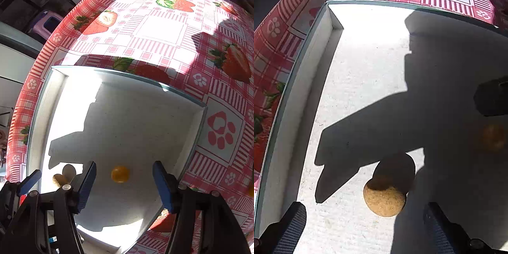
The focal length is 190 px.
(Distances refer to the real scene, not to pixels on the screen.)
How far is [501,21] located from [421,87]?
17.7 cm

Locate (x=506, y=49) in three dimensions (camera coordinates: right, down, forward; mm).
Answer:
(129, -83, 158)

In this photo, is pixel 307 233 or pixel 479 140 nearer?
pixel 307 233

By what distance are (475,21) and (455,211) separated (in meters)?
0.16

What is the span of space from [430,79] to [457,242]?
12.5 cm

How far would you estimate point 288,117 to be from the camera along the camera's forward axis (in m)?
0.12

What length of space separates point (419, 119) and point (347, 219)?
0.295ft

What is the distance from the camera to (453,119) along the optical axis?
0.14 meters

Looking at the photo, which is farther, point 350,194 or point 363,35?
point 363,35

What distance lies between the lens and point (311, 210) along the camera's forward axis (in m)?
0.12

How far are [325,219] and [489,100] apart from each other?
129 mm

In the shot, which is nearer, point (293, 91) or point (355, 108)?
point (293, 91)

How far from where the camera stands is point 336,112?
0.15 meters

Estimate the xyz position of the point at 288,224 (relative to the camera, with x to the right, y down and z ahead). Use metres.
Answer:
(-0.045, 0.046, 0.078)

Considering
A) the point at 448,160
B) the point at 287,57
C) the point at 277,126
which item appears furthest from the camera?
the point at 287,57

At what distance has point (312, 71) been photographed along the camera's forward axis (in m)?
0.15

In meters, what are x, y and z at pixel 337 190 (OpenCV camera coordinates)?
(-0.030, 0.044, 0.128)

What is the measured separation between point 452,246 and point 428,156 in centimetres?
7.3

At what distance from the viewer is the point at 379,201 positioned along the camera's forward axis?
0.11 metres

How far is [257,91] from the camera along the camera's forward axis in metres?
0.13

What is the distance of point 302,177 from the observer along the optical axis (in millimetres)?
131

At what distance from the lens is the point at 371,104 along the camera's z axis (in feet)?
0.49

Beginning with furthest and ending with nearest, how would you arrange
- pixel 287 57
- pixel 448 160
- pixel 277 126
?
pixel 287 57 > pixel 448 160 > pixel 277 126
